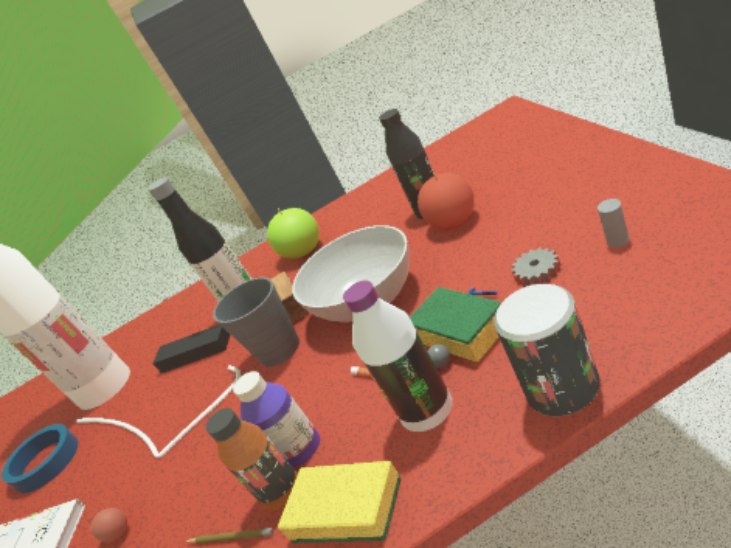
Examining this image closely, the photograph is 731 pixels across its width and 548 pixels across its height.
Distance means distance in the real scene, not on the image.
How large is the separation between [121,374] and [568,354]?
2.335 feet

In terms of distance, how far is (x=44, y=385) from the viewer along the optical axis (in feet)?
3.672

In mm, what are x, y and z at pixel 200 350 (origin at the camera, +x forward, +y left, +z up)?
(956, 235, -111)

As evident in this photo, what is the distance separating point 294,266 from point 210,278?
0.155 metres

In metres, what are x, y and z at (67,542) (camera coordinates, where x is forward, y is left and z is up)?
(0.772, 0.342, -0.311)

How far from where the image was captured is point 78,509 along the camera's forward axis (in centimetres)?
80.5

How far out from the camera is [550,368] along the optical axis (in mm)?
554

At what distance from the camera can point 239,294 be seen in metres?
0.886

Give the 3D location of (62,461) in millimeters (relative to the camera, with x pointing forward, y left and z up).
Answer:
(897, 400, -252)

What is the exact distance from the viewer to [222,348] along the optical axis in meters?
0.953

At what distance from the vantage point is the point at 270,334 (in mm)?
839

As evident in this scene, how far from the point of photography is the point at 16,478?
0.884 m

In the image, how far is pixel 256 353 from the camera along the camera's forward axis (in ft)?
2.812

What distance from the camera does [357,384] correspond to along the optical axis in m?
0.765
